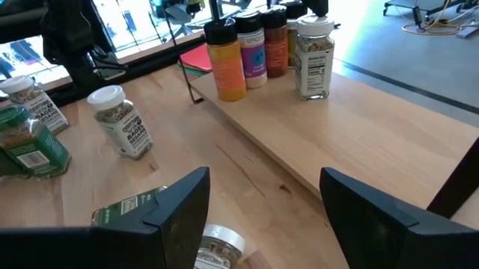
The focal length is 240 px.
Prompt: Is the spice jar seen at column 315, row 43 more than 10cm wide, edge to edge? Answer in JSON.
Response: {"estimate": false}

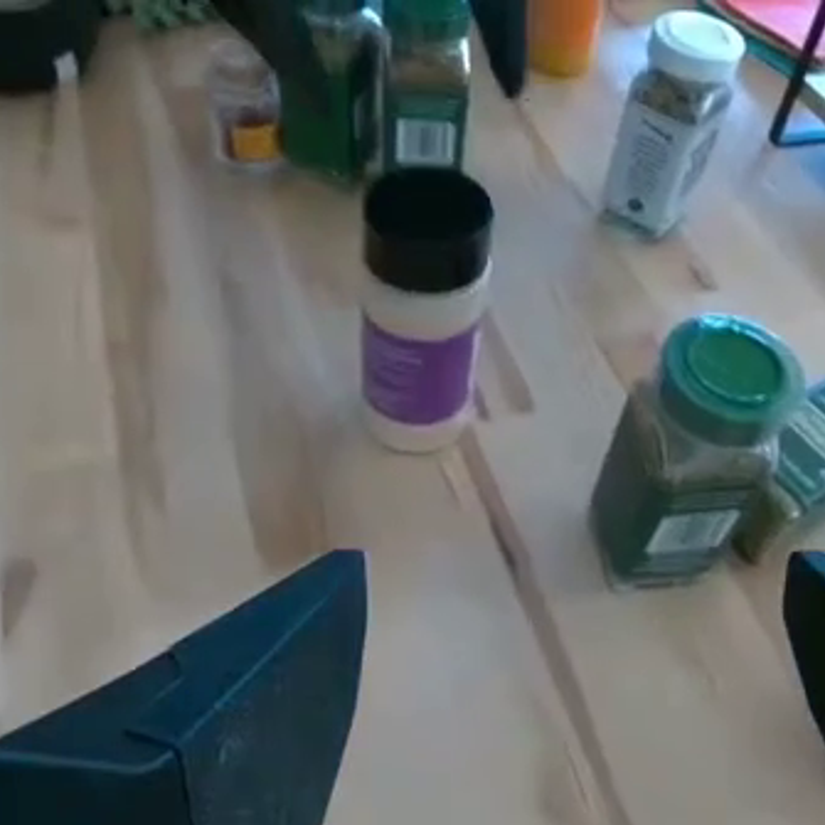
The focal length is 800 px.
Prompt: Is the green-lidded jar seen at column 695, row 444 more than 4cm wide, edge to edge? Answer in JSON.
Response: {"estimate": true}

